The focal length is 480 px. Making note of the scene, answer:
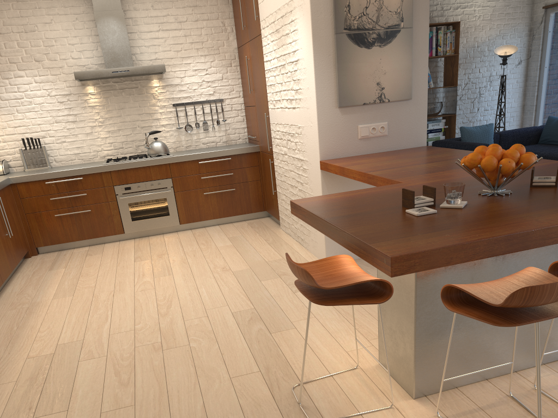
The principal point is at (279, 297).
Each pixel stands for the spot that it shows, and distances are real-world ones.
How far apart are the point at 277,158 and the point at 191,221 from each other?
146 cm

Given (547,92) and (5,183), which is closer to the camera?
(5,183)

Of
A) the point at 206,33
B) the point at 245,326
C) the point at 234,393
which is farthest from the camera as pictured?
the point at 206,33

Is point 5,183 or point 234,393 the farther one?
point 5,183

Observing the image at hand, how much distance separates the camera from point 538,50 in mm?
7516

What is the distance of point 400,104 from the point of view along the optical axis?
13.0 feet

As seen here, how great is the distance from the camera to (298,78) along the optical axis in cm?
404

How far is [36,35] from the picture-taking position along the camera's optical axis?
17.5ft

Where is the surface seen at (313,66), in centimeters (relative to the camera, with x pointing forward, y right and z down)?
(368, 26, -179)

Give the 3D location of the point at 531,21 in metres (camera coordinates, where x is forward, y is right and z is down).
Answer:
(7.52, 3.99, -4.37)

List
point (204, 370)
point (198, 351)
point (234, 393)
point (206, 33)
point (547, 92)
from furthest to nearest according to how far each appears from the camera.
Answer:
point (547, 92) → point (206, 33) → point (198, 351) → point (204, 370) → point (234, 393)

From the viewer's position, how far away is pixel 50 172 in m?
5.31

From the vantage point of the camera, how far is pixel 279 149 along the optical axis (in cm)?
501

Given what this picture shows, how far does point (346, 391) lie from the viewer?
247 centimetres

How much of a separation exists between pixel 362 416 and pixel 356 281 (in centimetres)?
68

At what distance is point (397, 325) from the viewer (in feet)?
7.74

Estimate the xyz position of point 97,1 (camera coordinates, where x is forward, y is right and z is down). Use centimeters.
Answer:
(514, -197, -320)

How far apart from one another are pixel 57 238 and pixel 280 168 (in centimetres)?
276

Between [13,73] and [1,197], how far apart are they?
1.64 meters

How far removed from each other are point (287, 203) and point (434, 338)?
3.18 meters

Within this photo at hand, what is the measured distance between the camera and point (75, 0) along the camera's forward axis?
17.5 ft

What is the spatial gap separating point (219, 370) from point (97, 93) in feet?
14.8

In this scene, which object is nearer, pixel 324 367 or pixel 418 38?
pixel 324 367
